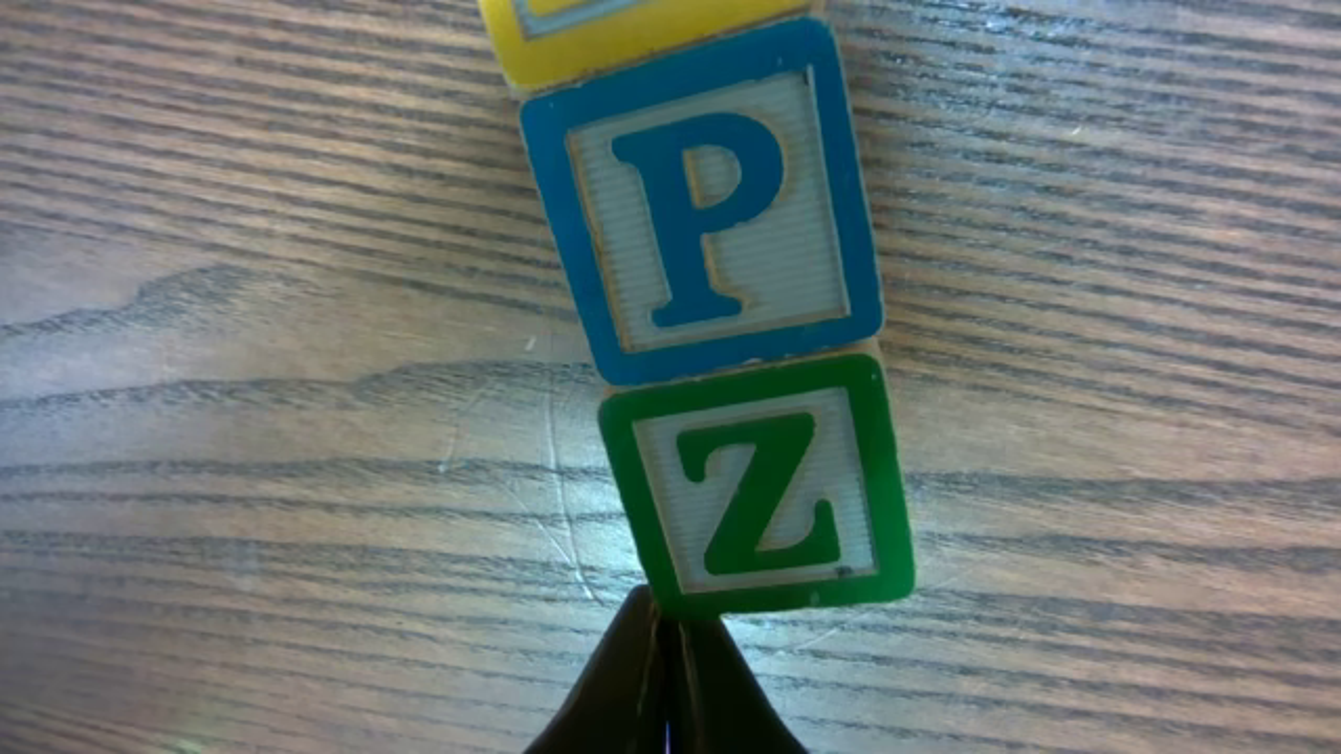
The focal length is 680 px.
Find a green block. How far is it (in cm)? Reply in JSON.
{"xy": [751, 451], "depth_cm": 7.3}
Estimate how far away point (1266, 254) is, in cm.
8.3
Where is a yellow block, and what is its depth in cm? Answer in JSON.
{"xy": [566, 40], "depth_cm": 6.2}
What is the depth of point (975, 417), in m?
0.097
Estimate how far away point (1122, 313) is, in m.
0.089
